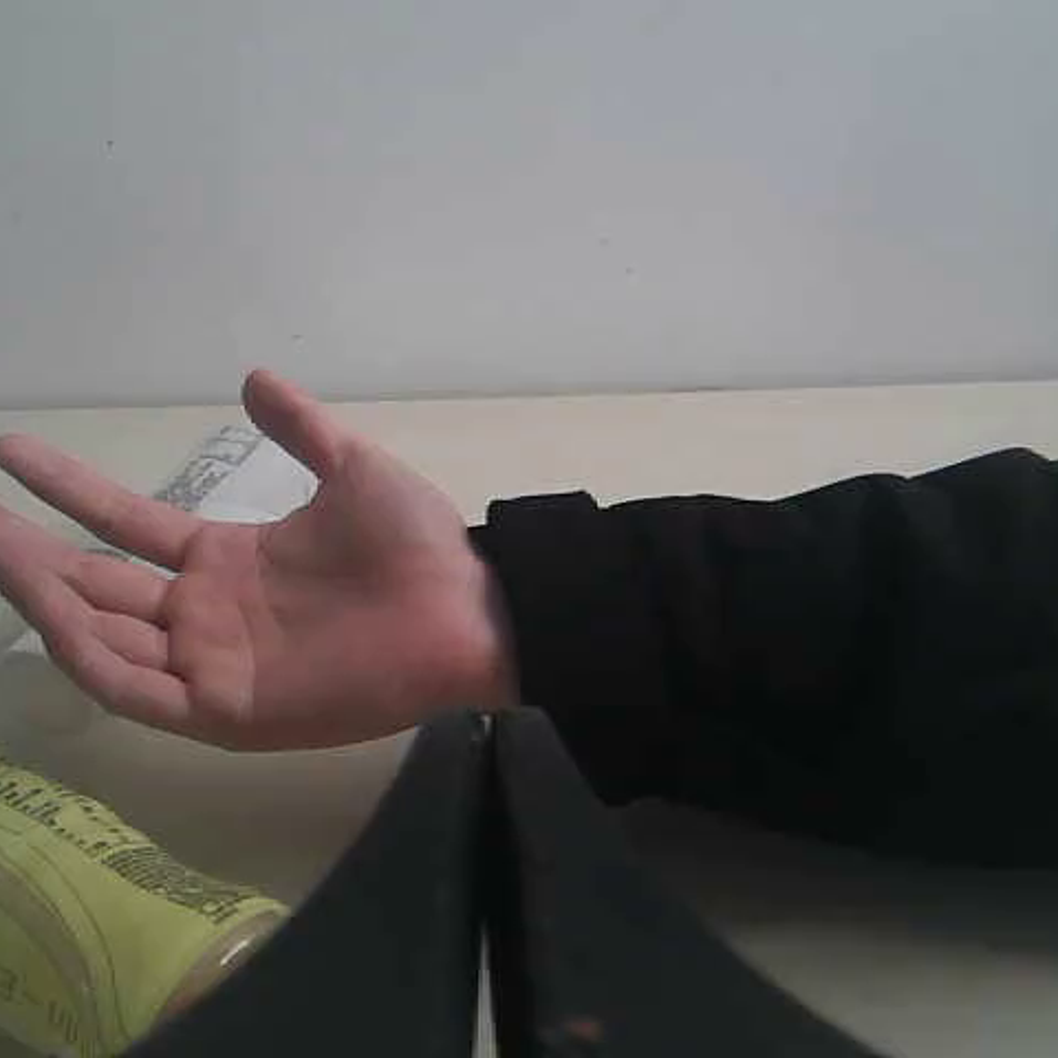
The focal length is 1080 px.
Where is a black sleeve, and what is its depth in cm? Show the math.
Pixel: (933, 666)
Endpoints: (832, 486), (832, 838)
Size in pixels = 838 - 486 = 352 px
True size ≈ 9.6 cm
Depth = focal length · true size / size in pixels = 1080 · 9.6 / 352 = 29.5 cm
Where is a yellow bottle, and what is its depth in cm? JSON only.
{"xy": [36, 909], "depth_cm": 28.2}
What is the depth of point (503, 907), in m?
0.10
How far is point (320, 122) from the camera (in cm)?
62.6
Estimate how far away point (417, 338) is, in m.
0.70
